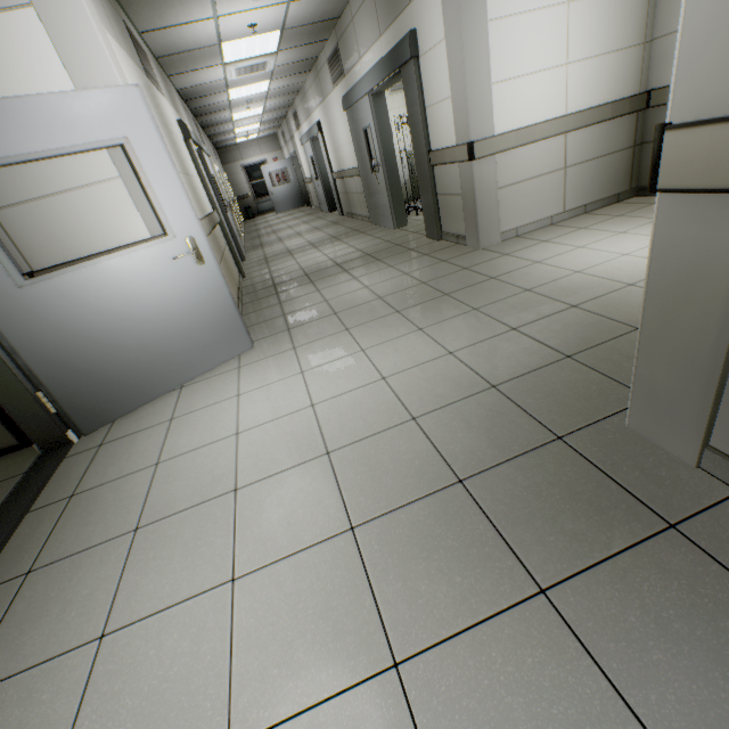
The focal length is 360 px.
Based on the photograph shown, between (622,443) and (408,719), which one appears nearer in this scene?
(408,719)

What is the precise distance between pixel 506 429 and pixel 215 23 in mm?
6482

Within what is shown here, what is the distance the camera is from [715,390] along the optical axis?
1.19m

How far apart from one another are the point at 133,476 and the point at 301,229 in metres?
9.21

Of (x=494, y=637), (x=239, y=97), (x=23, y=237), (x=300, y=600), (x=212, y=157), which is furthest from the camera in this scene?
(x=212, y=157)

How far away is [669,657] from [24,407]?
3515 millimetres

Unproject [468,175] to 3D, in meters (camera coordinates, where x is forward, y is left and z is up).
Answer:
(4.11, -1.18, 2.13)

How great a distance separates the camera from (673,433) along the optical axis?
1.40m

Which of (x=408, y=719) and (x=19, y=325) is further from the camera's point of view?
(x=19, y=325)

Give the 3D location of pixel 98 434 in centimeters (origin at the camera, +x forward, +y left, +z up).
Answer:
(274, 200, -53)

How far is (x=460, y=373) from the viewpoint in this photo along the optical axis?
227 cm

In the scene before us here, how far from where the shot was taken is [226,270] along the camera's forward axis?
4.70m

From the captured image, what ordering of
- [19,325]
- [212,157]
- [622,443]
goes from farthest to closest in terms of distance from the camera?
[212,157] > [19,325] > [622,443]

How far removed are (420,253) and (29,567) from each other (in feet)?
15.4

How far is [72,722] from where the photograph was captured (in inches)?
45.0

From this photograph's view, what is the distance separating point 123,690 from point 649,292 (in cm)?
223

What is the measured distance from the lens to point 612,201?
469 centimetres

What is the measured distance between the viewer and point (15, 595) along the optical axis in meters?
1.63

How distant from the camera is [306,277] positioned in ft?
17.5

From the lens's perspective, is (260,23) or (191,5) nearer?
(191,5)

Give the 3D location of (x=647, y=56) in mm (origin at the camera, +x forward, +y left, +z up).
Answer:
(4074, -3164, 3444)

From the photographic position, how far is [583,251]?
3.55 m

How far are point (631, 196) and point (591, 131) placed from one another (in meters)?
1.10
